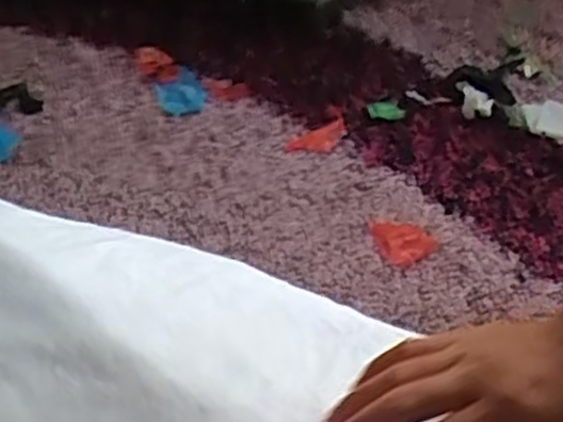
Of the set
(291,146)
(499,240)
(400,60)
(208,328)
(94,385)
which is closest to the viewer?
(94,385)

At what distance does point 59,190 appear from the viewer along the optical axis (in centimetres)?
126.0

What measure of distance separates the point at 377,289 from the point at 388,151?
0.299m

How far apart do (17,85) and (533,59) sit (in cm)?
98.3

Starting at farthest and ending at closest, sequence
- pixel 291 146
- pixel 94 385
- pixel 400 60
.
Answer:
pixel 400 60, pixel 291 146, pixel 94 385

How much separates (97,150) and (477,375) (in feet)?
3.472

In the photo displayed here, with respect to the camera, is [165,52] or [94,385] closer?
[94,385]

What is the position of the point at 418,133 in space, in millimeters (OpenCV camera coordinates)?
(239, -135, 1365)

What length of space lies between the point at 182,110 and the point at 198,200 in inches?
8.81

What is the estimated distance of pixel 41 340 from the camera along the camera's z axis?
44.6 centimetres

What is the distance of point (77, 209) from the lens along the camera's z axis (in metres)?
1.226

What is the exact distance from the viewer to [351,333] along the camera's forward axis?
1.642 ft

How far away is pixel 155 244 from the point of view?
0.577m

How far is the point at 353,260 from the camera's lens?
1.176m

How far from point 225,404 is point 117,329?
0.080 m

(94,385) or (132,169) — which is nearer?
(94,385)

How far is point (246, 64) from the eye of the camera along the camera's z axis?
58.48 inches

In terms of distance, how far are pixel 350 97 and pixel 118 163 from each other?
44.5cm

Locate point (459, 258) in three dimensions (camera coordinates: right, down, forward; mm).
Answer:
(268, 71, 1183)

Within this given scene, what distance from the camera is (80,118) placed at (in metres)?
1.375

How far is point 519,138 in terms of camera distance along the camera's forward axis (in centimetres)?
135.8

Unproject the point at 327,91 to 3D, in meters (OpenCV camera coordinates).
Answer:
(0.087, -0.225, 1.457)

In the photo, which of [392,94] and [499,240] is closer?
[499,240]
